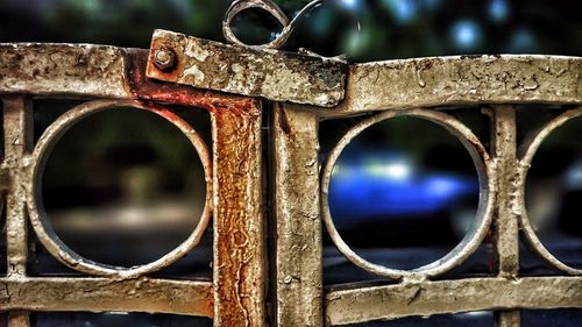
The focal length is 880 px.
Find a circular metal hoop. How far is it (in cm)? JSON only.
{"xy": [45, 224], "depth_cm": 56.4}
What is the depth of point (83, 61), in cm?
53.6
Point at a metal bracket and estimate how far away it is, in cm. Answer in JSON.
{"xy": [246, 70], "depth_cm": 53.5}
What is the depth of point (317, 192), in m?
0.551
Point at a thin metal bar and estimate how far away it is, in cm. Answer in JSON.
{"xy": [505, 200], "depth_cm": 56.7}
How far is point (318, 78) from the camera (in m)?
0.540
